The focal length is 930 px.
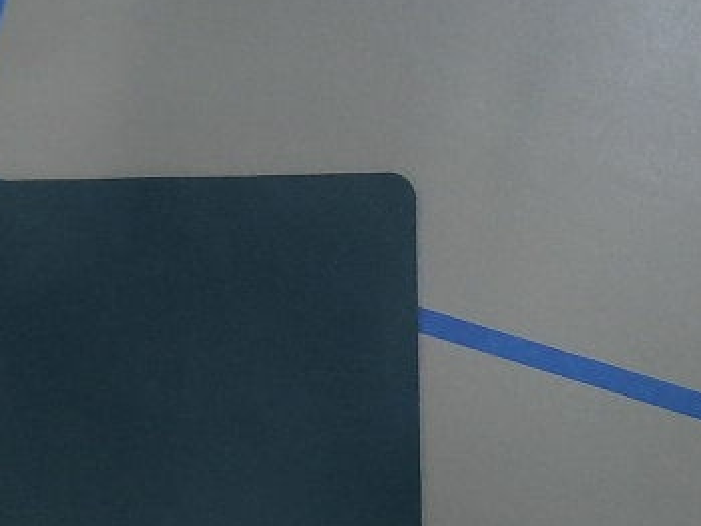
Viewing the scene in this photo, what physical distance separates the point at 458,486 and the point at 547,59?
0.174 metres

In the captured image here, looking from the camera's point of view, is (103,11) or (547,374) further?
(103,11)

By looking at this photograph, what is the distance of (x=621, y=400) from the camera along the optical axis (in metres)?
0.360

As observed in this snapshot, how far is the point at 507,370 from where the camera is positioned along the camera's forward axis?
14.35 inches

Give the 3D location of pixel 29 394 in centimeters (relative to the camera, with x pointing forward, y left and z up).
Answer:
(38.0, 13.0, -5.4)

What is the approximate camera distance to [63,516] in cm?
37.5

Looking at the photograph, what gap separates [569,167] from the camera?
36.8 centimetres

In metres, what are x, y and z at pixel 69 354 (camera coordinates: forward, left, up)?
(0.380, 0.113, -0.037)

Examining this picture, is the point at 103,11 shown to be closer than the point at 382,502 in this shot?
No

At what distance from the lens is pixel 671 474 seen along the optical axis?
356 mm

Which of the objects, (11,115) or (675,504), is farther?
(11,115)

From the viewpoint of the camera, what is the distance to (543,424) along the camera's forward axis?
362mm

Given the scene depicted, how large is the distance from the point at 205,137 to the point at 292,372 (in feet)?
0.331

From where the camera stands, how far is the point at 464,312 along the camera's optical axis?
0.368 m

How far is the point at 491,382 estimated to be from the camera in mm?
365

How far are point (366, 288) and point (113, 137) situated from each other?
11.9 centimetres

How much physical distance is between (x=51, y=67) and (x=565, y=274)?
0.224 meters

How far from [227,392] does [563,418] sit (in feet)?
0.442

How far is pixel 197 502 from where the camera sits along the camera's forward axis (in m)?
0.371

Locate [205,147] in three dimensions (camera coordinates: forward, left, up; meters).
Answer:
(0.382, 0.058, 0.046)

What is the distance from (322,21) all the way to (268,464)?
17.9 cm
